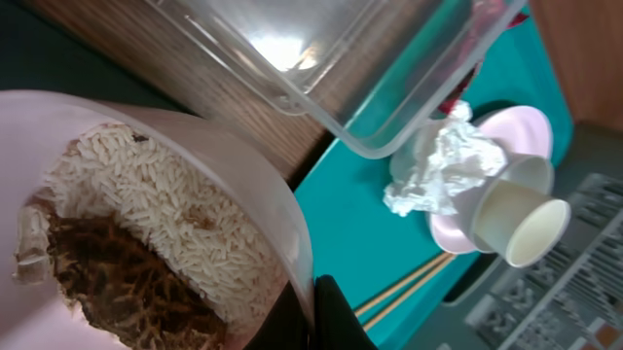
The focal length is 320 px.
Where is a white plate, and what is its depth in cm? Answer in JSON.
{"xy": [518, 126], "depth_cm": 34.5}
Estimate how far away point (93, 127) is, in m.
0.105
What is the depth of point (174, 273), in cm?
11.8
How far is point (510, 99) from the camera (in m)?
0.339
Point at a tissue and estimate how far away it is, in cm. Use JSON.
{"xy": [442, 164], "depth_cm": 25.3}
